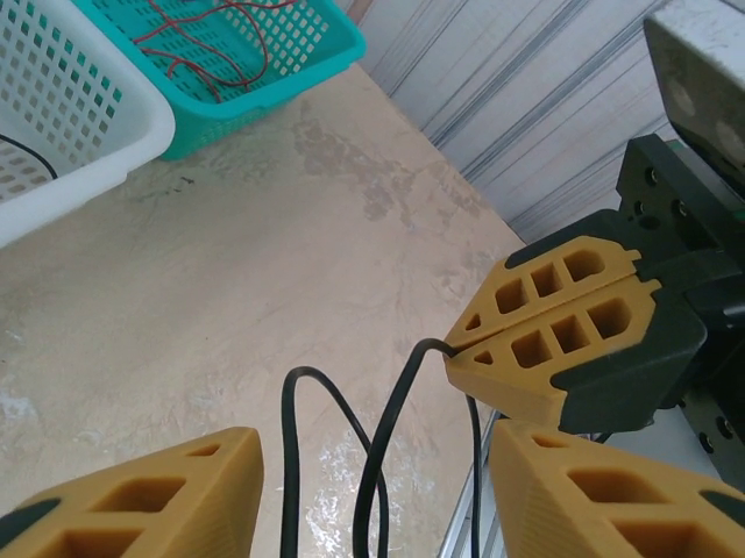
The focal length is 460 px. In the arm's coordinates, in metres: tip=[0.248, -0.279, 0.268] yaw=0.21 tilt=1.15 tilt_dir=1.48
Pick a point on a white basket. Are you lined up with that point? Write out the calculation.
White basket: at (78, 104)
Spot straight below the gripper: (142, 534)
Offset right in the image ≈ -0.120 m
Offset up in the image ≈ 0.243 m
Image right, in the arm's axes = (cos(yaw), sin(yaw)) = (cos(0.21), sin(0.21)) = (0.978, 0.208)
Image up, in the arm's axes = (-sin(yaw), cos(yaw)) = (-0.208, 0.978)
Move = offset right · image right + offset up · image up = -0.120 · (0.978, 0.208) + 0.243 · (-0.208, 0.978) = (-0.168, 0.213) m
Target = tip + move = (0.248, -0.279) + (-0.168, 0.213) = (0.080, -0.066) m
Length of the move = √((-0.168)² + 0.213²) = 0.271 m
Lined up (within 0.02 m)? 0.271 ≥ 0.02, so no
